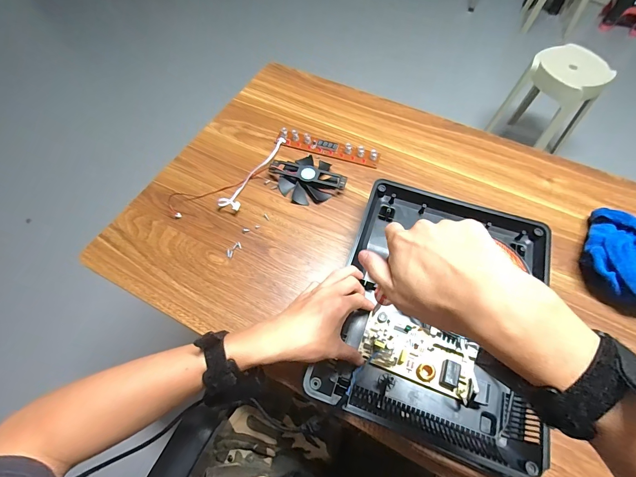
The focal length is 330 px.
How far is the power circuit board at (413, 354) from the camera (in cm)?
42.9
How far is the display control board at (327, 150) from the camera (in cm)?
62.9
